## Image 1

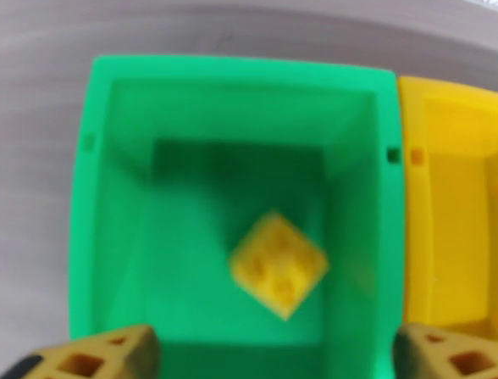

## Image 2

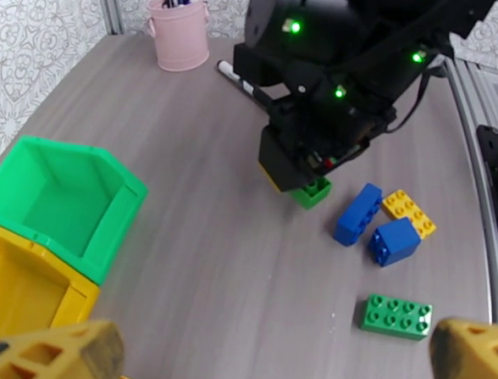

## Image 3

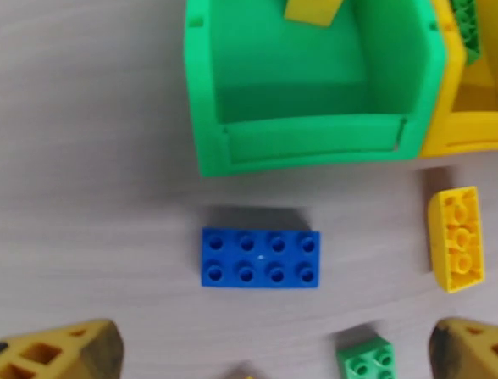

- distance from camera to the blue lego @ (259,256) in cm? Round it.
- 18 centimetres
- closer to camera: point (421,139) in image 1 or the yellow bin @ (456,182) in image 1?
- point (421,139) in image 1
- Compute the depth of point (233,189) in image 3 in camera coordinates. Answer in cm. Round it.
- 20 centimetres
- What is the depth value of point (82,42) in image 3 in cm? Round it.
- 21 centimetres
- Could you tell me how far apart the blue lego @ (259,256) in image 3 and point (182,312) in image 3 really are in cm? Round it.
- 6 centimetres
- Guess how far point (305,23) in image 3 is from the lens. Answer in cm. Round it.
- 22 centimetres
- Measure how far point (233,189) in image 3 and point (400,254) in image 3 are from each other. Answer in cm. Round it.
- 11 centimetres
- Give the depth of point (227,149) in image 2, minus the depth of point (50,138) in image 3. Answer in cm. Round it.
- 24 centimetres
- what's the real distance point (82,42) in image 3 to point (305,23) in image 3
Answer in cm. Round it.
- 15 centimetres
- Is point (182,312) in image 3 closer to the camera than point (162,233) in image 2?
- yep
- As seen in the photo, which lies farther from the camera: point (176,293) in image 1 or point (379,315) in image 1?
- point (176,293) in image 1
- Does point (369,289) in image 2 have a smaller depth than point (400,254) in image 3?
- nope
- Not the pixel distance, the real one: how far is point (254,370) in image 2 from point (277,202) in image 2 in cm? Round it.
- 18 centimetres
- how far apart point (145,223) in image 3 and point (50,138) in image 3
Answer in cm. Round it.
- 9 centimetres
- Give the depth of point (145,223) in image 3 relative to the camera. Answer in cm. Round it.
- 20 centimetres
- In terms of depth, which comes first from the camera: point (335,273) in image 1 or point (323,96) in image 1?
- point (323,96) in image 1
